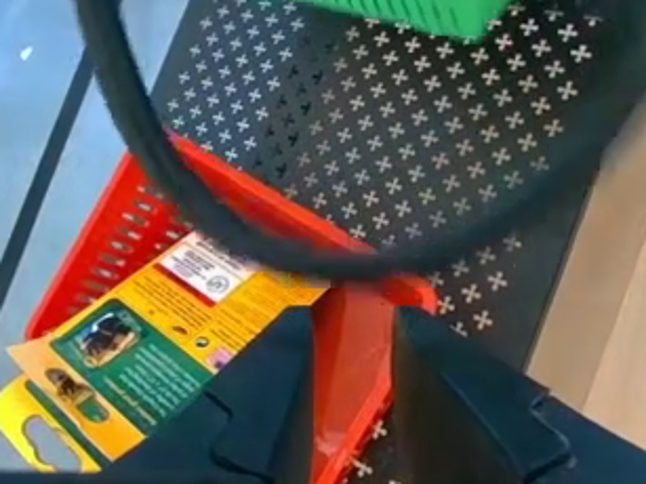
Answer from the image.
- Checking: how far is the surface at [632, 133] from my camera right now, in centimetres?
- 40.9 cm.
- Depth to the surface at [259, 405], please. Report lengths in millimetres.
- Around 72 mm.
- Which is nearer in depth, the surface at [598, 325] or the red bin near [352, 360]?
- The red bin near [352, 360] is closer.
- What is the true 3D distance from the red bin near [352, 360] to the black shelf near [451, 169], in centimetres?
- Around 9.1 cm, point to point.
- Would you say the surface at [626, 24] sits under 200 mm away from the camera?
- no
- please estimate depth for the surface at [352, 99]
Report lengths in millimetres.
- The surface at [352, 99] sits about 317 mm away.
